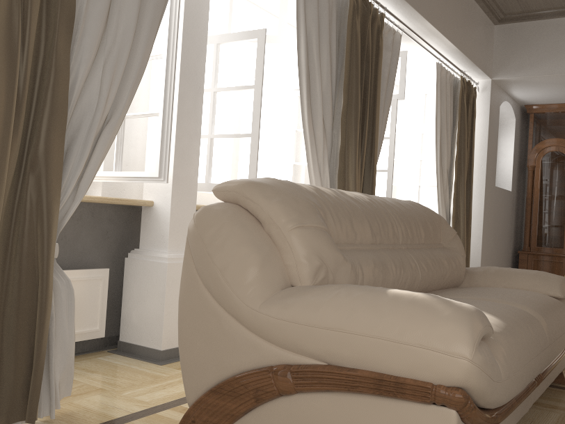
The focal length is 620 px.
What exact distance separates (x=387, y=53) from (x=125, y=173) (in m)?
2.35

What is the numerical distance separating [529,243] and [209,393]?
6371 millimetres

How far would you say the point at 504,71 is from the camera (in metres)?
6.24

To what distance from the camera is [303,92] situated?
3.51m

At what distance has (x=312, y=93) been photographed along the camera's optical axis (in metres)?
3.62

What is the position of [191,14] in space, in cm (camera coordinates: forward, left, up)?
(319, 48, 103)

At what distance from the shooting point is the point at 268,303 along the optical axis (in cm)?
188

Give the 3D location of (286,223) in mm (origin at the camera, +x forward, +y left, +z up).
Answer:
(2025, -12, -36)

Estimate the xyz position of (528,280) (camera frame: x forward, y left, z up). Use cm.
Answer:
(316, -125, -35)

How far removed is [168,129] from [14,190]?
91cm

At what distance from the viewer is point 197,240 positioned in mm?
2072

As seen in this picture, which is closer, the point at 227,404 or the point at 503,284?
the point at 227,404

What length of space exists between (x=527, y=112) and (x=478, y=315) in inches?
253

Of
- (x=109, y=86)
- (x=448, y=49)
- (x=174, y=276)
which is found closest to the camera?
(x=109, y=86)

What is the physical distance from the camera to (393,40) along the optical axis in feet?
14.8

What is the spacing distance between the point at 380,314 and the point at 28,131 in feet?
4.22

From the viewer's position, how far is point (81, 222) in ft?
10.2

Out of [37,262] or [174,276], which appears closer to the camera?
[37,262]

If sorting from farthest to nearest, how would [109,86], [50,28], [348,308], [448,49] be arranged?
[448,49] → [109,86] → [50,28] → [348,308]

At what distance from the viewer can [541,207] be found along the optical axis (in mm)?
7366

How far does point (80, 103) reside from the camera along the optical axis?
224cm

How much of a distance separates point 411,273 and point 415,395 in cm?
104
